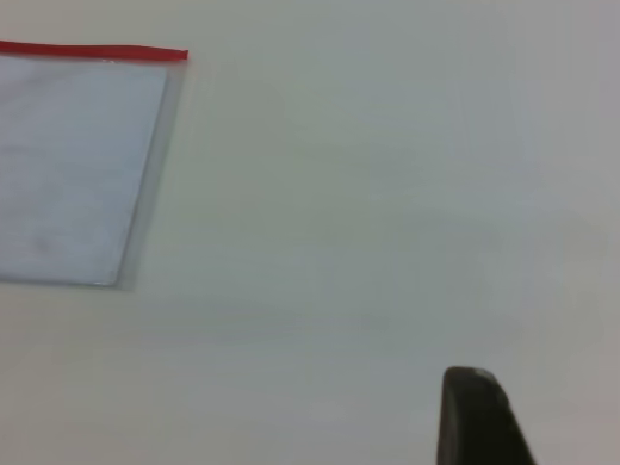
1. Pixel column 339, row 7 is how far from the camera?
About 676 mm.
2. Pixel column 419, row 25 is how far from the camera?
About 664 mm.
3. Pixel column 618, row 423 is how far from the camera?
About 478 mm.
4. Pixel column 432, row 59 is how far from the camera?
About 641 mm.
